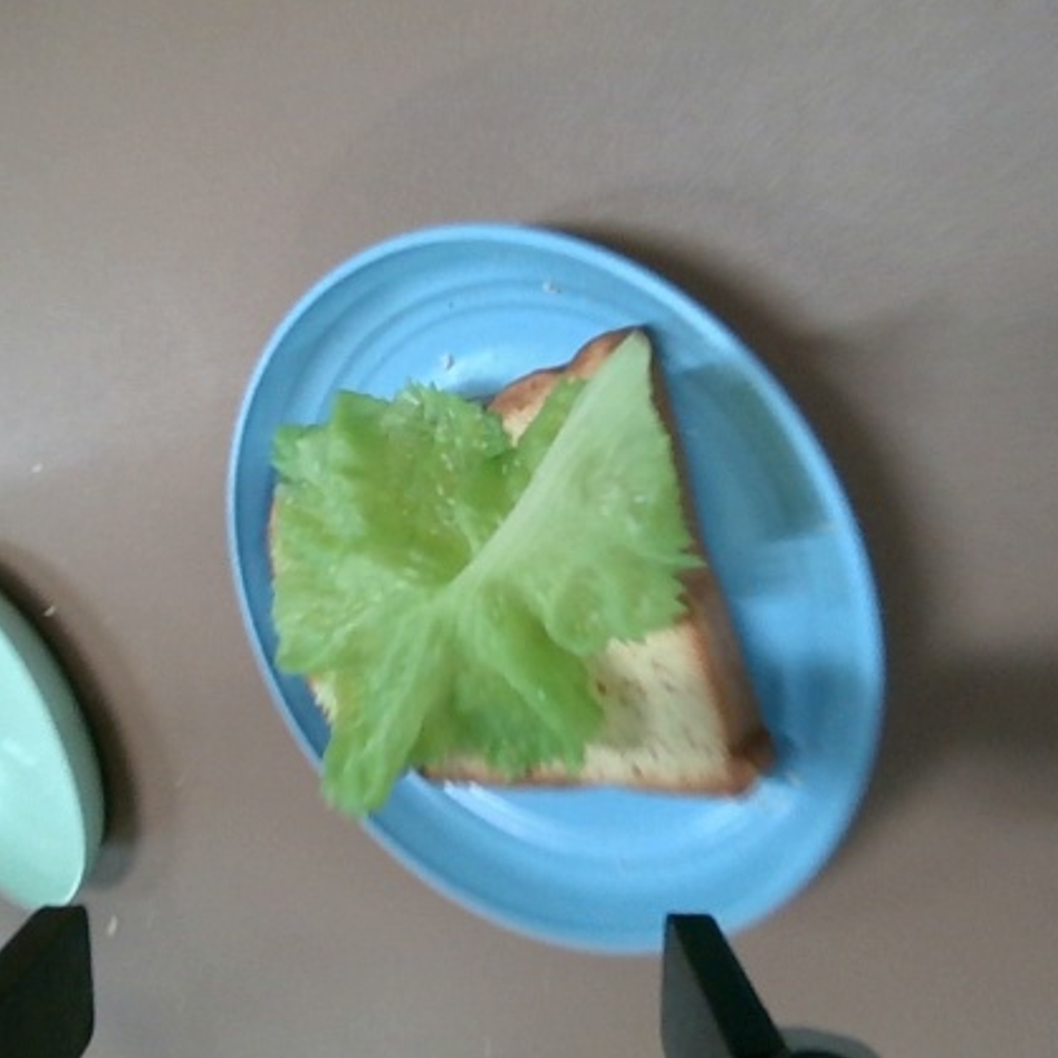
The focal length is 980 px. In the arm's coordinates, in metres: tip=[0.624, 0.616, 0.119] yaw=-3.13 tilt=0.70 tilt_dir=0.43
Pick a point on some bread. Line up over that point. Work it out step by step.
Bread: pixel (683, 728)
Spot straight below the gripper: (655, 700)
Offset right in the picture ≈ 0.007 m
Offset up in the picture ≈ -0.006 m
Picture right, in the arm's axes = (cos(yaw), sin(yaw)) = (cos(-3.13), sin(-3.13)) = (-1.000, -0.012)
Picture up, in the arm's axes = (-sin(yaw), cos(yaw)) = (0.012, -1.000)
Move = offset right × picture right + offset up × picture up = 0.007 × (-1.000, -0.012) + (-0.006) × (0.012, -1.000) = (-0.007, 0.006) m
New position = tip + move = (0.624, 0.616) + (-0.007, 0.006) = (0.617, 0.622) m
Length of the move = √((-0.007)² + 0.006²) = 0.009 m
Lined up to begin with (within 0.02 m)? 0.009 < 0.02, so yes
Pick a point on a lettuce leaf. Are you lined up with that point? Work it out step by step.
Lettuce leaf: pixel (458, 561)
Spot straight below the gripper: (655, 700)
Offset right in the picture ≈ -0.042 m
Offset up in the picture ≈ 0.034 m
Picture right, in the arm's axes = (cos(yaw), sin(yaw)) = (cos(-3.13), sin(-3.13)) = (-1.000, -0.012)
Picture up, in the arm's axes = (-sin(yaw), cos(yaw)) = (0.012, -1.000)
Move = offset right × picture right + offset up × picture up = -0.042 × (-1.000, -0.012) + 0.034 × (0.012, -1.000) = (0.042, -0.033) m
New position = tip + move = (0.624, 0.616) + (0.042, -0.033) = (0.666, 0.583) m
Length of the move = √(0.042² + (-0.033)²) = 0.053 m
Lined up (within 0.02 m)? 0.053 ≥ 0.02, so no
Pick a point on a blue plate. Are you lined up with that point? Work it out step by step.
Blue plate: pixel (458, 309)
Spot straight below the gripper: (655, 700)
Offset right in the picture ≈ -0.061 m
Offset up in the picture ≈ 0.089 m
Picture right, in the arm's axes = (cos(yaw), sin(yaw)) = (cos(-3.13), sin(-3.13)) = (-1.000, -0.012)
Picture up, in the arm's axes = (-sin(yaw), cos(yaw)) = (0.012, -1.000)
Move = offset right × picture right + offset up × picture up = -0.061 × (-1.000, -0.012) + 0.089 × (0.012, -1.000) = (0.062, -0.088) m
New position = tip + move = (0.624, 0.616) + (0.062, -0.088) = (0.686, 0.528) m
Length of the move = √(0.062² + (-0.088)²) = 0.108 m
Lined up (within 0.02 m)? 0.108 ≥ 0.02, so no
